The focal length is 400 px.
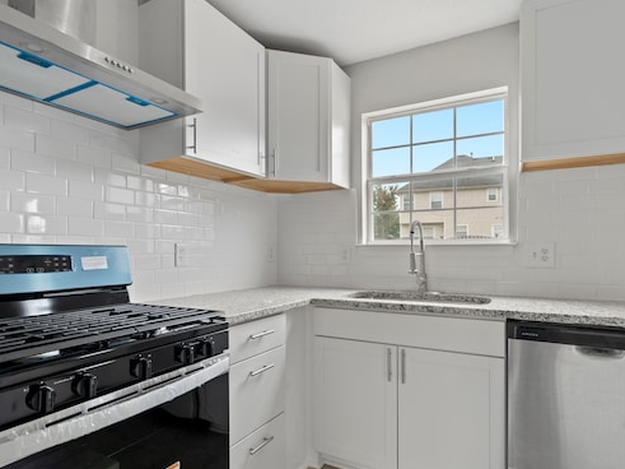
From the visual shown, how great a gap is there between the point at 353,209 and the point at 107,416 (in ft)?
6.62

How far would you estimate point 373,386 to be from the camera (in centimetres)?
199

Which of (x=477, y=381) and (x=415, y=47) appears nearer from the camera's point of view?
(x=477, y=381)

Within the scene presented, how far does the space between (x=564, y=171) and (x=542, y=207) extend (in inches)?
8.2

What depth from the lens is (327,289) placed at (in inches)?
104

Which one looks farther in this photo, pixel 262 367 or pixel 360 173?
pixel 360 173

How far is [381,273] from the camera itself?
2637mm

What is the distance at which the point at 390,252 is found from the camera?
2622 mm

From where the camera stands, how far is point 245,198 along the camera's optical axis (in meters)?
2.66

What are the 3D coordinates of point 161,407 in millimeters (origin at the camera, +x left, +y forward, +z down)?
(457, 1186, 520)

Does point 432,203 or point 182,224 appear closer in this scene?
point 182,224

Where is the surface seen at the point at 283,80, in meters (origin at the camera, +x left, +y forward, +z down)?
(0.18, 2.41, -0.90)

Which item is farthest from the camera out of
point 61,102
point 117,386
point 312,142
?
point 312,142

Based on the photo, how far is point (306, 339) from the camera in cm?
214

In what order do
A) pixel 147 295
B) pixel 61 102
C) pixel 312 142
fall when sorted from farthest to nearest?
pixel 312 142
pixel 147 295
pixel 61 102

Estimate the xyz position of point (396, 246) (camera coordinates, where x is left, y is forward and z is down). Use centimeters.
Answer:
(-54, 261, 8)

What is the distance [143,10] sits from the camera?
1.91 metres

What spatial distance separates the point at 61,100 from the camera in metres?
1.53

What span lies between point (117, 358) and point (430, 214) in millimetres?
2073

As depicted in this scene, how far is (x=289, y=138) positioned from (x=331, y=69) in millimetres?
526

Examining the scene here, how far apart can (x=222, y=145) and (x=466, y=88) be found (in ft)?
5.01

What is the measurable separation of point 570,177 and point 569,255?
410mm

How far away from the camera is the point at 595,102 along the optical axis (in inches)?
73.2
